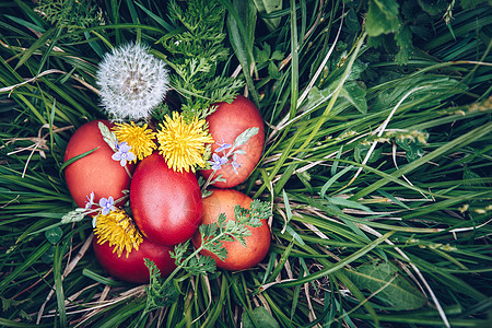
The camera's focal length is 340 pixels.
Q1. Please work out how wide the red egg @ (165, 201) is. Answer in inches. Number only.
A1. 1.7

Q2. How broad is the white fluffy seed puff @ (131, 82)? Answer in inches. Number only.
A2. 1.7

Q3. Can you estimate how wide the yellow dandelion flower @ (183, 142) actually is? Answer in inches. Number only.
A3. 1.4

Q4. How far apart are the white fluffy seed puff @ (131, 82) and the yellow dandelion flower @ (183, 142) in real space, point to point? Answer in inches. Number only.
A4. 2.0

